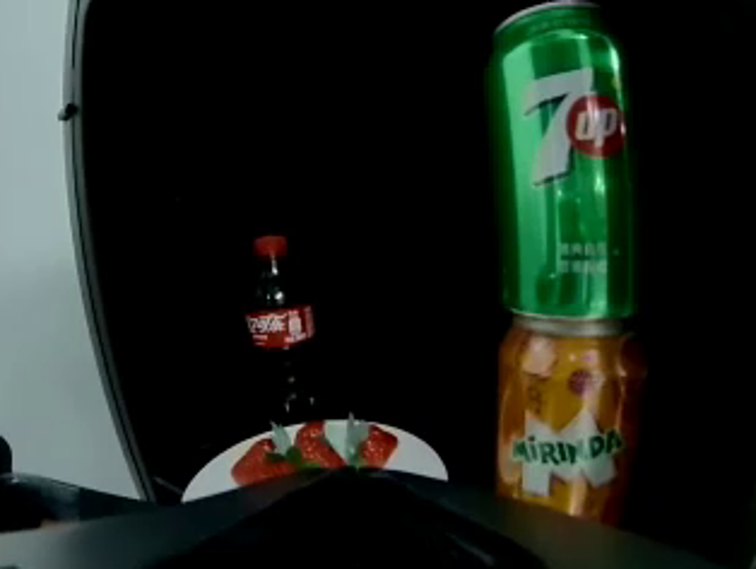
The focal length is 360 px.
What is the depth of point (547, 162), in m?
0.093
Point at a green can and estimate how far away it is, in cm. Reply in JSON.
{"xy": [554, 78], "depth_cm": 8.5}
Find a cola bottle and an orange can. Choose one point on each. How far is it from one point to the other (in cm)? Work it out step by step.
Cola bottle: at (280, 324), depth ≈ 28.5 cm
Orange can: at (569, 379), depth ≈ 10.6 cm
Gap across the image ≈ 13.1 cm
Depth gap = 28.5 - 10.6 = 17.9 cm
Distance = √(gap across the image² + depth gap²) = √(13.1² + 17.9²) = 22.2 cm
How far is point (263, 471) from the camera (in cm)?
18.7
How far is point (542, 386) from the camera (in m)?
0.112
